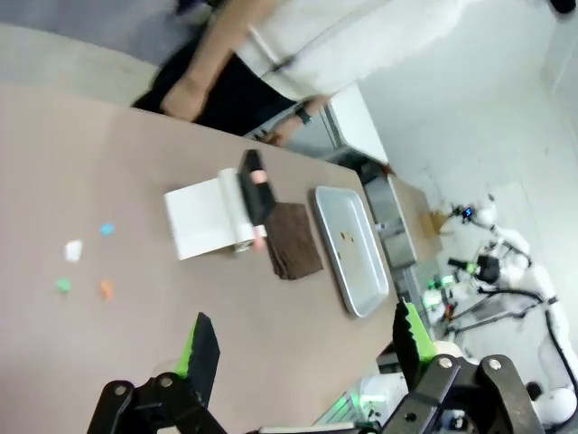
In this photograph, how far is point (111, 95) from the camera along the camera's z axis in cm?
138.7

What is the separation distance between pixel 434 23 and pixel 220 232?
0.660 m

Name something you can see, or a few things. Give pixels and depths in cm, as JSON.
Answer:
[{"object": "scraps", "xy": [75, 250], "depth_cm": 32.3}]

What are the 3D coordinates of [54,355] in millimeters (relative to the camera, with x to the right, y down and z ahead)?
(-259, 130, 265)

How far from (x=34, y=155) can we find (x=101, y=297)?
7.66 inches

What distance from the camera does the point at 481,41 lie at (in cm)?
227.1

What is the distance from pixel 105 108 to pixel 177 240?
232 mm

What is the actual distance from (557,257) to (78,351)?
4.007 metres

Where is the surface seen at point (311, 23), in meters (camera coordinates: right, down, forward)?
(0.032, -0.428, 0.572)

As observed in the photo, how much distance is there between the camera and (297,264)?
679mm

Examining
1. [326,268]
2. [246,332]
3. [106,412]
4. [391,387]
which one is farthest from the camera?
[391,387]

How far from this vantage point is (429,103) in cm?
323.5

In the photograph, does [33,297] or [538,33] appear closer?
[33,297]

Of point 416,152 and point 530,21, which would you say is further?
point 416,152

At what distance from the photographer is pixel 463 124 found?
332.2 centimetres

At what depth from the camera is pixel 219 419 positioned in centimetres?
40.9

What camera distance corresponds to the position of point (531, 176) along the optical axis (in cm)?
292.6

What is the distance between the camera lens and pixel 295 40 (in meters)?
0.602
